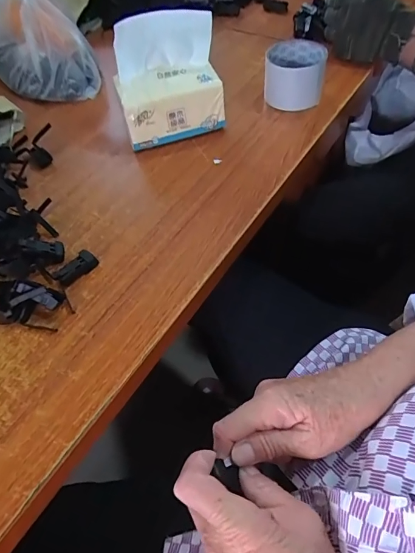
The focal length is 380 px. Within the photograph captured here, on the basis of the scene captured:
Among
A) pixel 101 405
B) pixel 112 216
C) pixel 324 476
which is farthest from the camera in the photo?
pixel 112 216

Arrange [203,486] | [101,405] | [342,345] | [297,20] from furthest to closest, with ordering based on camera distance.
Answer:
[297,20] > [342,345] > [101,405] > [203,486]

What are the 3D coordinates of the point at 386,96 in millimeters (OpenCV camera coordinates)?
(382, -383, 816)

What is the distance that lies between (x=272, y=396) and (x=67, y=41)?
0.584m

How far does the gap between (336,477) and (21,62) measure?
0.707 meters

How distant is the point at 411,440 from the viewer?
0.232m

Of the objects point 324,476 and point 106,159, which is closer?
point 324,476

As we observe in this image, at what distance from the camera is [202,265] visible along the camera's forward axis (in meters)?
0.410

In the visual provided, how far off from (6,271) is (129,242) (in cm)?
13.2

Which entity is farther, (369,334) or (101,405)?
(369,334)

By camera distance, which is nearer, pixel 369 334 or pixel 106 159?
pixel 369 334

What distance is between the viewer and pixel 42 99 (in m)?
0.613

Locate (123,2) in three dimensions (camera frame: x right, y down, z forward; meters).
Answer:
(-0.168, -0.544, 0.777)

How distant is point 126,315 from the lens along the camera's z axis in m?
0.388

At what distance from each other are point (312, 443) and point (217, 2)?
0.801 meters

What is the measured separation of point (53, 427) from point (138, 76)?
0.416 meters

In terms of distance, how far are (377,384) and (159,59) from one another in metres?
0.458

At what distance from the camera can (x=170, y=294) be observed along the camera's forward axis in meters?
0.396

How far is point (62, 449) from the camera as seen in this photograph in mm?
315

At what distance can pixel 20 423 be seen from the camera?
33.0 centimetres

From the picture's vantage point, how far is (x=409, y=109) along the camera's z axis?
79.9 cm

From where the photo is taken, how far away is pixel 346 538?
0.224 meters

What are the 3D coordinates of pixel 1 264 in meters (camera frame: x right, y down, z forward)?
(-0.219, -0.013, 0.414)
